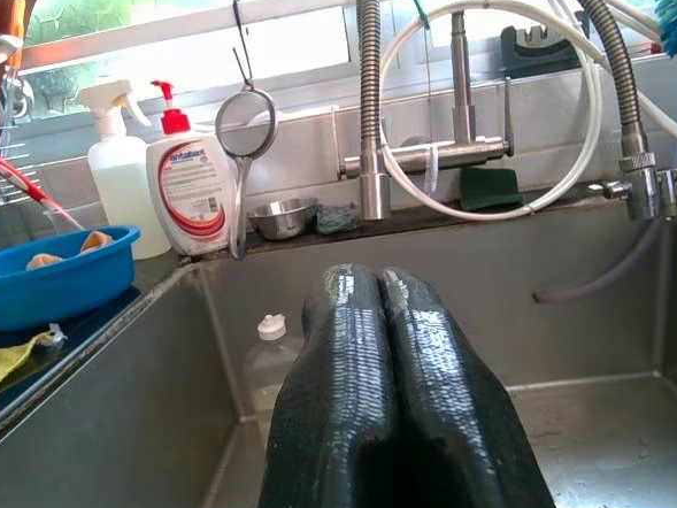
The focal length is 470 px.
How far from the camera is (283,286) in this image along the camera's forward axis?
0.532 m

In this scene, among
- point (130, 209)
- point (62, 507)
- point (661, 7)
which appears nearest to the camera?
point (62, 507)

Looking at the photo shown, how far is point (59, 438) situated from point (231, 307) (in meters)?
0.258

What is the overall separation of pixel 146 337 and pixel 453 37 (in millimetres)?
415

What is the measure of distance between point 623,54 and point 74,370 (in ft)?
1.535

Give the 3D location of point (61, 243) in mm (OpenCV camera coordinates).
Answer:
(-293, -11, 493)

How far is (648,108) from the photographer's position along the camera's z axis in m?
0.446

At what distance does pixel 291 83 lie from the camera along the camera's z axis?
24.13 inches

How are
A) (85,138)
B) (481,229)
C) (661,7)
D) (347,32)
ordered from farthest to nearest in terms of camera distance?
(85,138), (347,32), (481,229), (661,7)

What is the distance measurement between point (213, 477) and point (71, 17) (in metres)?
0.608

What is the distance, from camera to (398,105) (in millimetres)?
535

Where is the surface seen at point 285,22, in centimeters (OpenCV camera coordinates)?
(-6.1, -26.7, 54.0)

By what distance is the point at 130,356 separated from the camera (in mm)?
389

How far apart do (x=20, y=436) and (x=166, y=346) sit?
0.177m

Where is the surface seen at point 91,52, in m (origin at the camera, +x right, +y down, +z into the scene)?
(-0.292, -0.239, 0.555)

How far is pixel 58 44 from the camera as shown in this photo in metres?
0.554

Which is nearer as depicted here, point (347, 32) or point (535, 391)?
point (535, 391)

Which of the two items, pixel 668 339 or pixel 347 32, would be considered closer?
pixel 668 339

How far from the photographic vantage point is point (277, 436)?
6.1cm

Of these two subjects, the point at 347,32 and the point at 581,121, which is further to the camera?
the point at 347,32

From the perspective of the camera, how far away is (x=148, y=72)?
0.618 m

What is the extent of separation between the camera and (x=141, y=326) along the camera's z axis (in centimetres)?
41.2

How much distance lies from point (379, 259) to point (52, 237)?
351 mm
